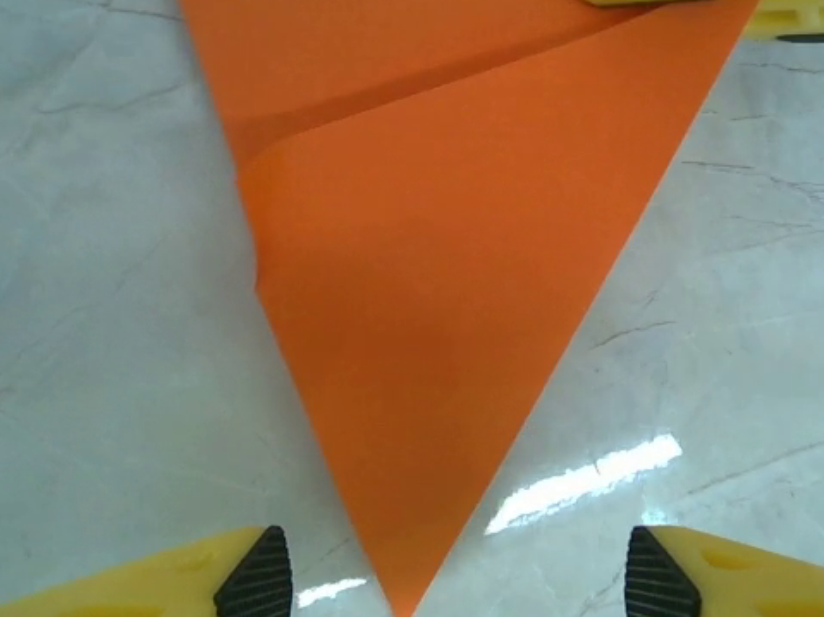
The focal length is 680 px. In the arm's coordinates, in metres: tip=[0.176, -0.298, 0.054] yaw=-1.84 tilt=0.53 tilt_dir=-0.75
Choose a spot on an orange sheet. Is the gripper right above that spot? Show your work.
Orange sheet: at (479, 128)
Going straight down, the gripper lands at: (405, 494)
Offset right in the image ≈ 0.011 m
Offset up in the image ≈ 0.066 m
Image right, in the arm's axes = (cos(yaw), sin(yaw)) = (cos(-1.84), sin(-1.84)) = (-0.266, -0.964)
Image up, in the arm's axes = (-sin(yaw), cos(yaw)) = (0.964, -0.266)
Move = offset right × image right + offset up × image up = 0.011 × (-0.266, -0.964) + 0.066 × (0.964, -0.266) = (0.061, -0.028) m
New position = tip + move = (0.176, -0.298) + (0.061, -0.028) = (0.237, -0.326) m
Length of the move = √(0.061² + (-0.028)²) = 0.067 m
Lined up (within 0.02 m)? 0.067 ≥ 0.02, so no
